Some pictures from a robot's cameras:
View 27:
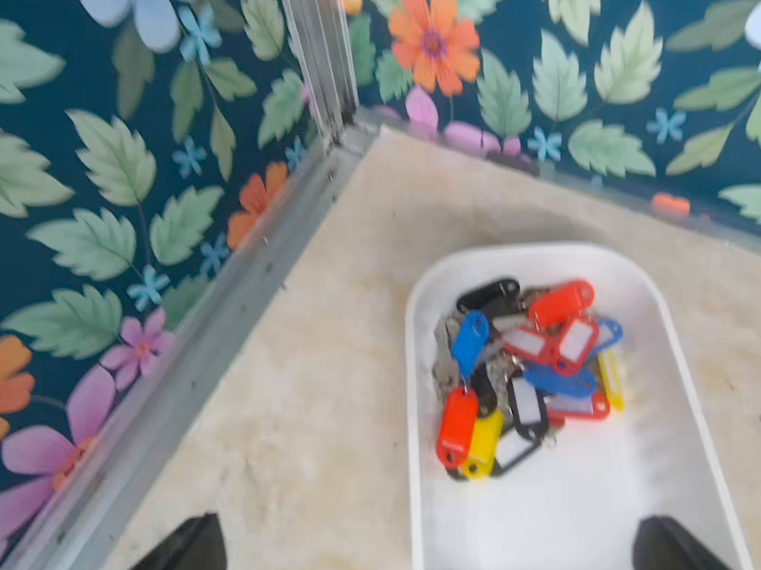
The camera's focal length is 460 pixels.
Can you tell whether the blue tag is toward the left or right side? Right
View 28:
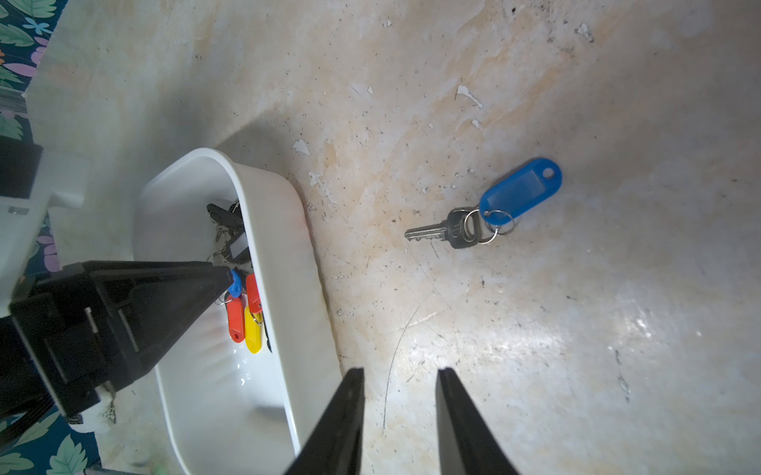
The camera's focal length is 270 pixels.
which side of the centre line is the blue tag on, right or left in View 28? Right
